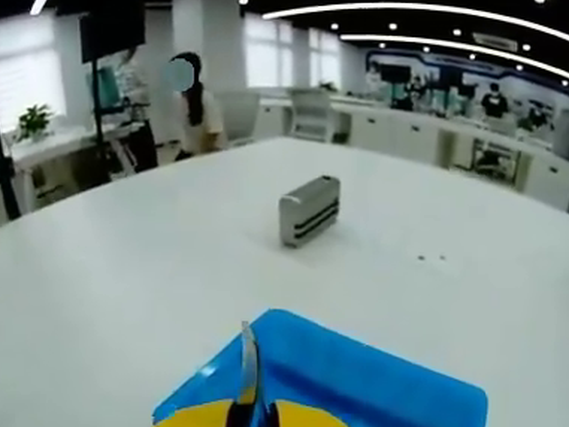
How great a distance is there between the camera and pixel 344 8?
13.157 feet

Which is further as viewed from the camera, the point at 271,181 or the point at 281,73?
the point at 281,73

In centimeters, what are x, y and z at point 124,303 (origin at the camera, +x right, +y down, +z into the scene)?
(-16.7, 9.3, 29.2)

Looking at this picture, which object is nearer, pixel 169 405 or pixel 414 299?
pixel 169 405

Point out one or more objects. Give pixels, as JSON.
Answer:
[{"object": "tweezers", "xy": [247, 359]}]

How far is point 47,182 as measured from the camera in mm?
2633

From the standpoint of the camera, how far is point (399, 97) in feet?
15.65

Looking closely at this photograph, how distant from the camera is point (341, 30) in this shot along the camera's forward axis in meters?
5.46

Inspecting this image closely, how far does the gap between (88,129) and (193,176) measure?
1.87 m

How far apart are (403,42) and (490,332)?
626.8 centimetres

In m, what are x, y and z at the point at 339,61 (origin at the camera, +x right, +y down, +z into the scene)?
(1.172, -3.087, 5.860)

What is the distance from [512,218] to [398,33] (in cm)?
572.5

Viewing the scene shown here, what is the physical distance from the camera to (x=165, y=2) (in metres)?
3.62

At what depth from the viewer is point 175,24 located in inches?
136.19

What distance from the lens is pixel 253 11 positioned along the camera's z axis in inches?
181.17

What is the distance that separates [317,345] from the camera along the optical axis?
0.671 feet

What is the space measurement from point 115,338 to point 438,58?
6215 mm
